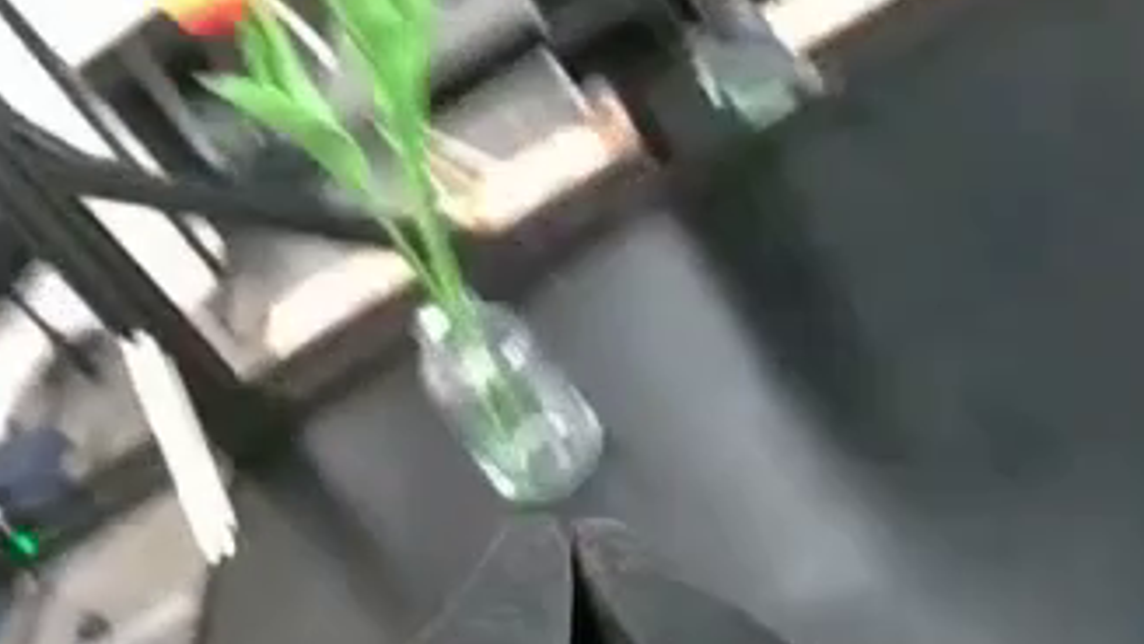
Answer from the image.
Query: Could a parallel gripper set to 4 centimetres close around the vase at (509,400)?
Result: nope
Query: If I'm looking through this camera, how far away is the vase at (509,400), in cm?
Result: 53.1 centimetres
